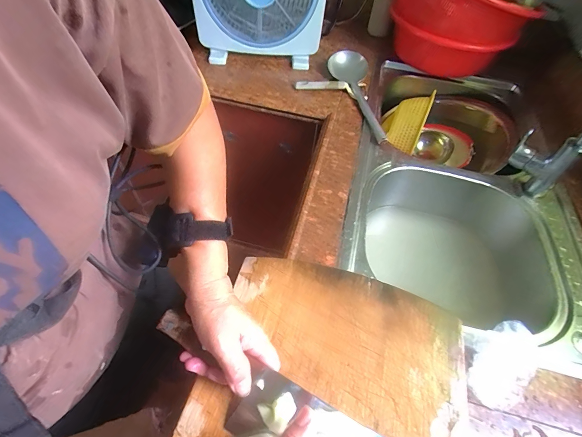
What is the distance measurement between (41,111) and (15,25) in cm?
4.5

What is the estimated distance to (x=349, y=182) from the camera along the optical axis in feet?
1.855

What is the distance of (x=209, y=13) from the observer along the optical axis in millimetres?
708

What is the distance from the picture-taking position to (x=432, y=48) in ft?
2.336

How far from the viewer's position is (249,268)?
16.24 inches

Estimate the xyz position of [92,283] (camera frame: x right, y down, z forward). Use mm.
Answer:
(-196, 65, 302)

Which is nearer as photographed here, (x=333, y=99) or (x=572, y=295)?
(x=572, y=295)

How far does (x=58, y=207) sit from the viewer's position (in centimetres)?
19.7

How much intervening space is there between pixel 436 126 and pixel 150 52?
82.8cm

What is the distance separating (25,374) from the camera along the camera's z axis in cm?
24.1

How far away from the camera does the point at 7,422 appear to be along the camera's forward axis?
237 millimetres

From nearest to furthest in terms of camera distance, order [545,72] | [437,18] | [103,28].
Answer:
1. [103,28]
2. [437,18]
3. [545,72]

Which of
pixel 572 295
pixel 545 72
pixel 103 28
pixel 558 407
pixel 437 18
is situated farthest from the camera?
pixel 545 72

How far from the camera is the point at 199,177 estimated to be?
32.2cm

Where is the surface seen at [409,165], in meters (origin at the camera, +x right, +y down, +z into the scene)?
(0.244, -0.109, 0.626)

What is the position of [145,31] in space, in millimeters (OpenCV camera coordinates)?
(-106, -136, 221)

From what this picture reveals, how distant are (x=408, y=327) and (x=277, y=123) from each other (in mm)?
579

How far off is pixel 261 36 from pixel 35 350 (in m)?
0.766

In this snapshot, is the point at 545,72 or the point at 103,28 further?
the point at 545,72

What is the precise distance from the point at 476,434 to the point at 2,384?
0.454m

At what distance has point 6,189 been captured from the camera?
170mm

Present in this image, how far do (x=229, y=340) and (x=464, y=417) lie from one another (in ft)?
0.896

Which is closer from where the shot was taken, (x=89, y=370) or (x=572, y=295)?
(x=89, y=370)
